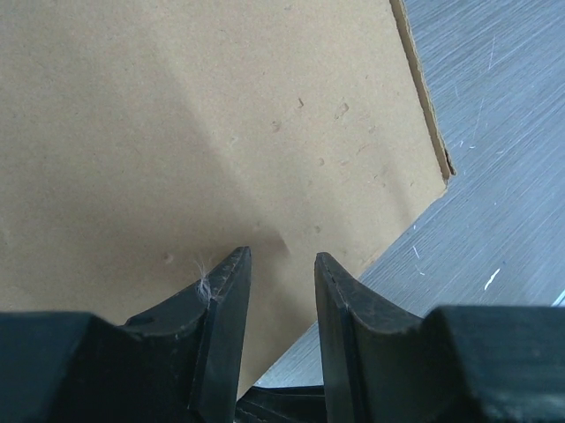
Question: How far away does the spot at pixel (516, 147) sit from the point where this was shot? Use millimetres.
Answer: 345 mm.

Question: Give the depth of the spot at pixel (509, 98) relative to the camera. Use millimetres.
Answer: 318 mm.

Question: Estimate depth: the spot at pixel (541, 66). Use millimetres.
Answer: 334 mm.

Question: Estimate the distance between the camera and the spot at pixel (303, 404). Use millimetres.
Answer: 154 mm.

Question: Camera distance of the spot at pixel (86, 78)? Use millimetres.
Answer: 105 mm.

